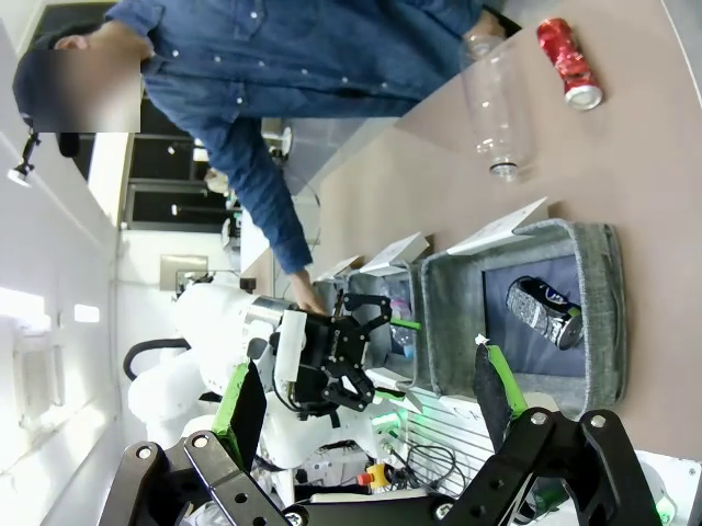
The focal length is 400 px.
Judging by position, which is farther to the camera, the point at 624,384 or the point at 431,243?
the point at 431,243

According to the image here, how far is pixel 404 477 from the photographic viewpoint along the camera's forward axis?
3.122ft

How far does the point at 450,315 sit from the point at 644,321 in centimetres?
29.2

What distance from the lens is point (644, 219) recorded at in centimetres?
33.0

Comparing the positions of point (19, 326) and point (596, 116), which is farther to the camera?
point (19, 326)

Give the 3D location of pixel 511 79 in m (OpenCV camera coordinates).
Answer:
(0.238, -0.277, 0.486)

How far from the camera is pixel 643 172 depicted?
0.323 m

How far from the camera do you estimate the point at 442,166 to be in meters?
0.699

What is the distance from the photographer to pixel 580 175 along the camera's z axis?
40.8 centimetres

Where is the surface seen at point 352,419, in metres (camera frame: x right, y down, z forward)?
(0.023, 0.374, 0.992)

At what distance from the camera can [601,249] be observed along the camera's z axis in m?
0.351

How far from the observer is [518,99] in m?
0.485

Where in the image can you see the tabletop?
(658, 164)

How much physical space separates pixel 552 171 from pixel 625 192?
0.386ft

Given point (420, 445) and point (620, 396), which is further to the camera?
point (420, 445)

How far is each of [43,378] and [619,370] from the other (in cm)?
351.0

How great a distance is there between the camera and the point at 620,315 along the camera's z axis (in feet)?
1.137

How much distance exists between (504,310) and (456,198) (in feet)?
0.742
